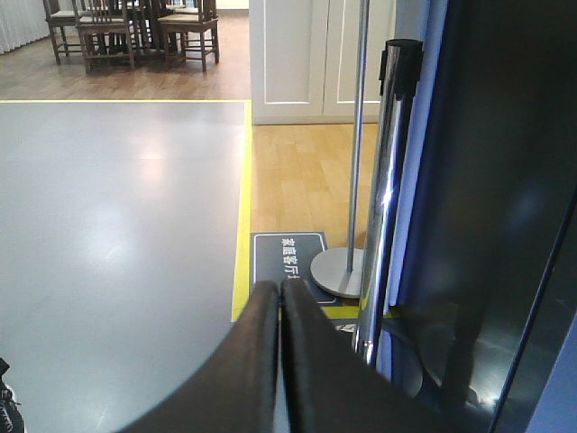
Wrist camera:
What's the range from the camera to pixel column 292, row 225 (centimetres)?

190 cm

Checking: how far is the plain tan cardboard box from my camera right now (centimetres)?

I can't answer that: there isn't a plain tan cardboard box in the photo.

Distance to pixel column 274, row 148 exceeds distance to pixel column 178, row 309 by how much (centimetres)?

119 cm

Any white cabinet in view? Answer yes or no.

yes

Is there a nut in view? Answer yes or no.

no

